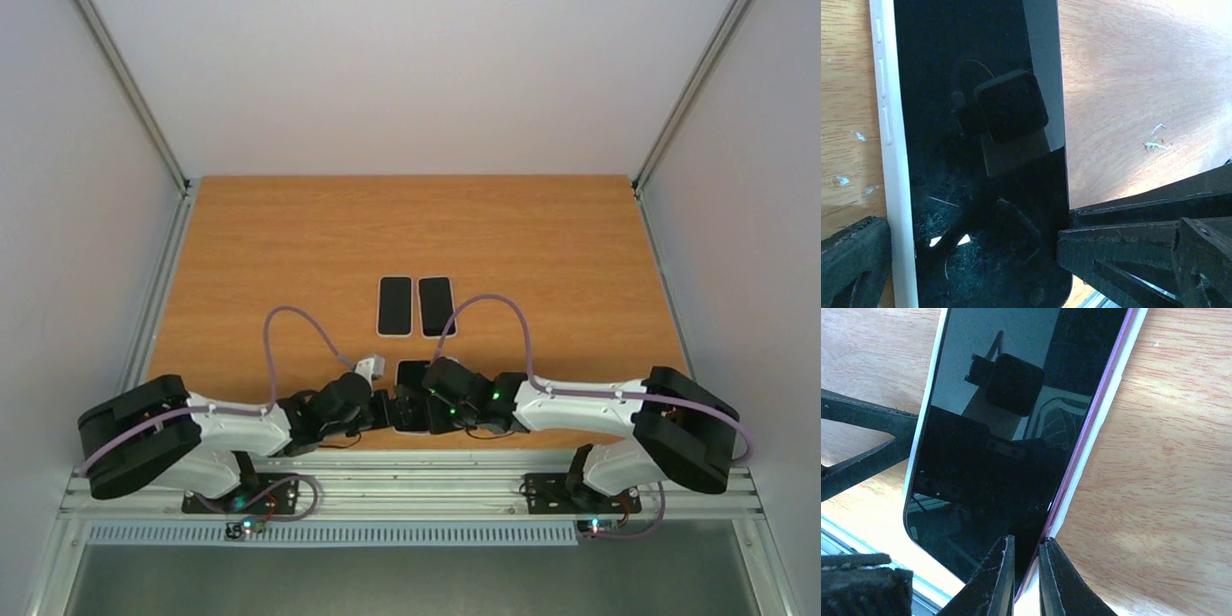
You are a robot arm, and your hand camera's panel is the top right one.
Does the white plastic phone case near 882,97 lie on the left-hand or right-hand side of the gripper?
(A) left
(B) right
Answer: (A)
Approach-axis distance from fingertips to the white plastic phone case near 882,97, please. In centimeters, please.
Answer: 1.6 centimeters.
